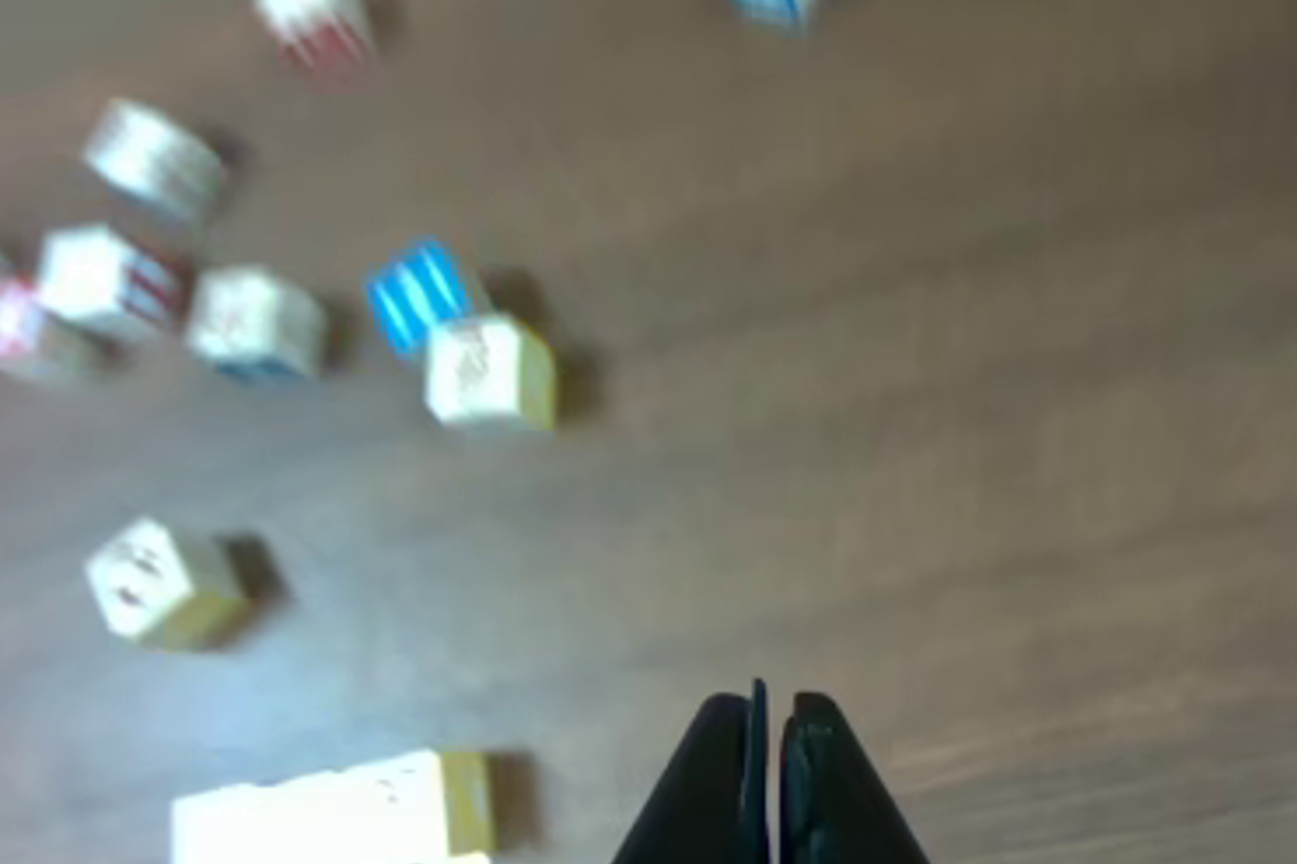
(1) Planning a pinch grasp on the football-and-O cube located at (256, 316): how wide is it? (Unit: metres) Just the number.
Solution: 0.045
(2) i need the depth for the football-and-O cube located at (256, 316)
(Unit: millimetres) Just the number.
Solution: 409
